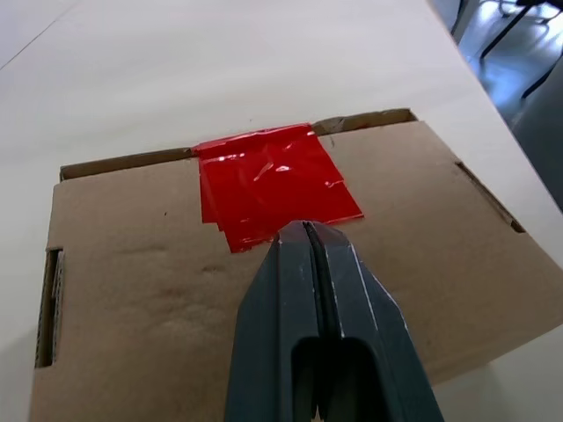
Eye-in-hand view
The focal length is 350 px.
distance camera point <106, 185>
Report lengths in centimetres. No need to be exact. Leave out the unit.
12
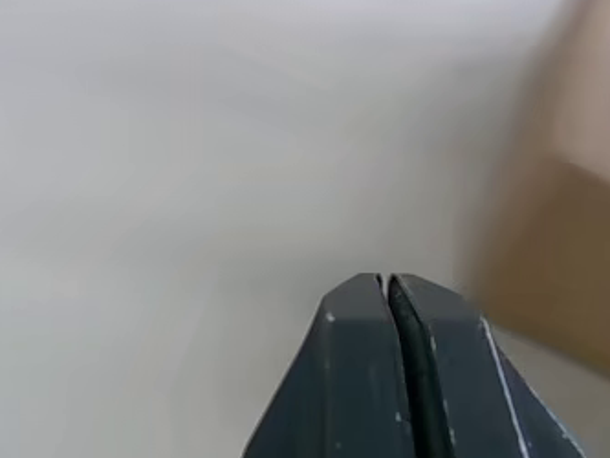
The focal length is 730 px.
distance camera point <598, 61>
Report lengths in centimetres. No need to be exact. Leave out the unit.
17
